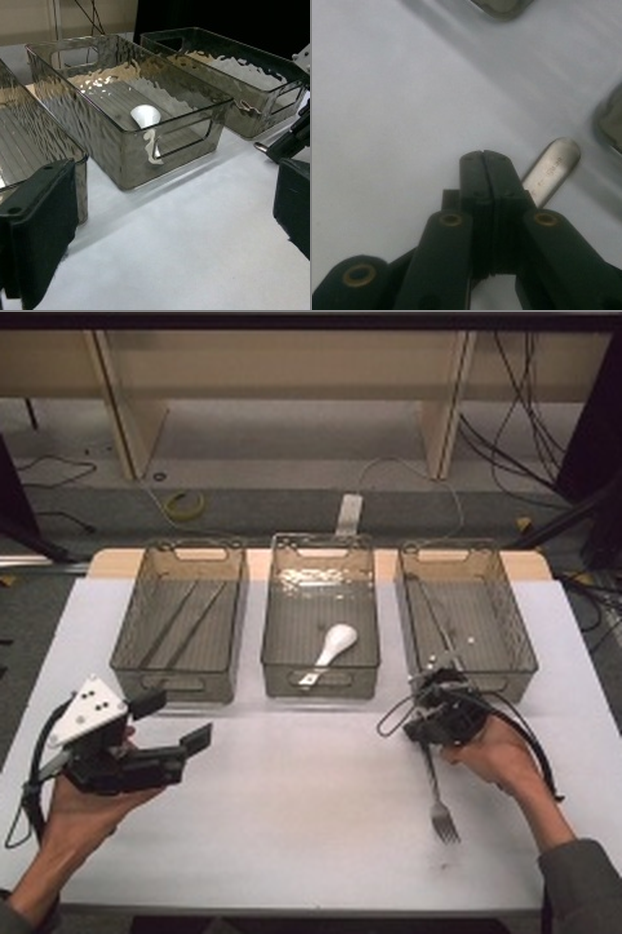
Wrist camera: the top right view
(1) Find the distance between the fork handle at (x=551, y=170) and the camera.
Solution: About 0.113 m.
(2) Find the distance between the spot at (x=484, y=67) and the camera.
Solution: About 0.124 m.
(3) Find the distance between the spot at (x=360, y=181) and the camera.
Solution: About 0.118 m.
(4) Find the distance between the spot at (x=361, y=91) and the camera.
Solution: About 0.126 m.
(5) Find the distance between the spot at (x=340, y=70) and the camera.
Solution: About 0.129 m.
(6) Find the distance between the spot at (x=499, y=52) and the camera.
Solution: About 0.125 m.
